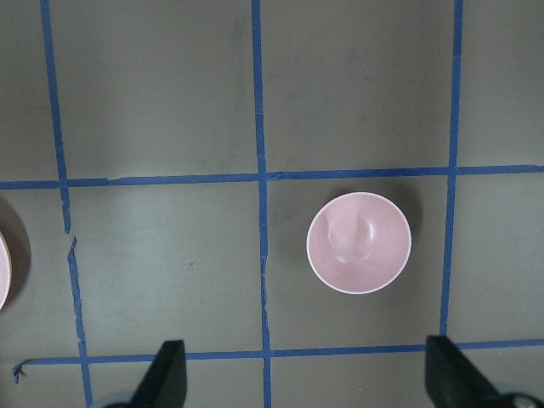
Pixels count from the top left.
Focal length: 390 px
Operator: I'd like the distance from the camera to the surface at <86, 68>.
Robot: about 457 millimetres
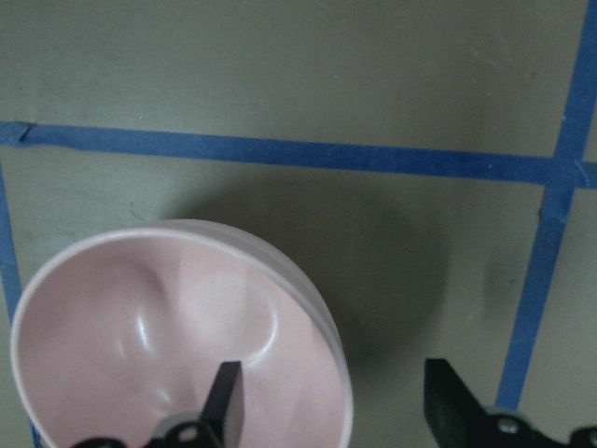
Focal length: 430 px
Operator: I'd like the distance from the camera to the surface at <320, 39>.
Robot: about 155 millimetres
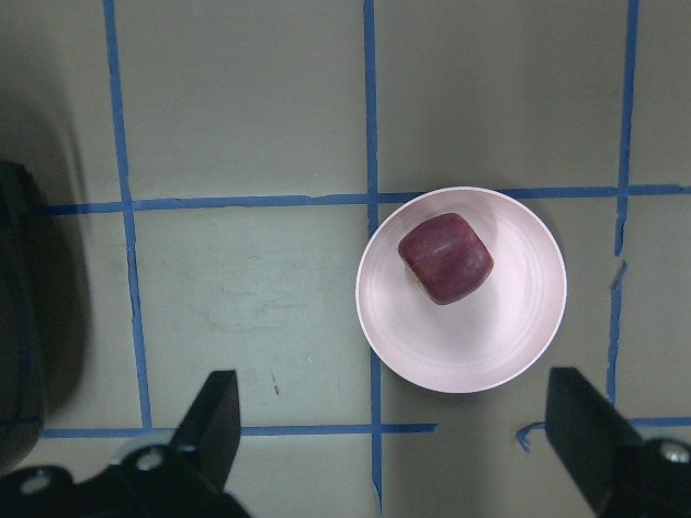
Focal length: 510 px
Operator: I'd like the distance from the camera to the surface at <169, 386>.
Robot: about 527 millimetres
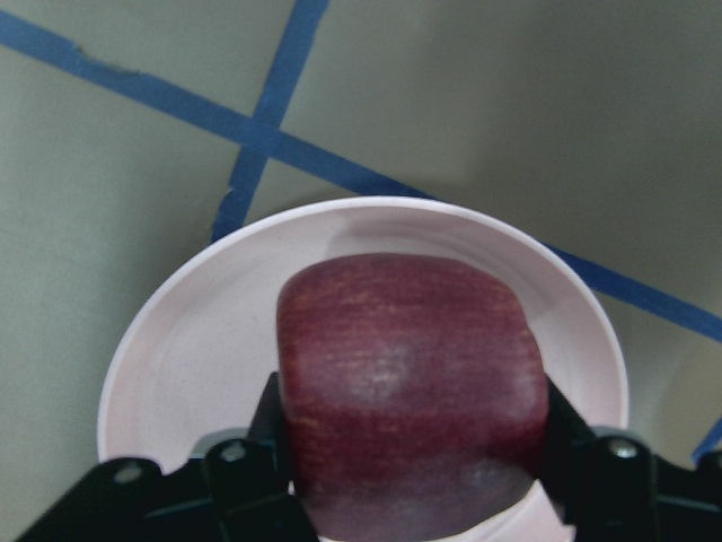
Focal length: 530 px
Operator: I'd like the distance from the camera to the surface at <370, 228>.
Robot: about 180 millimetres
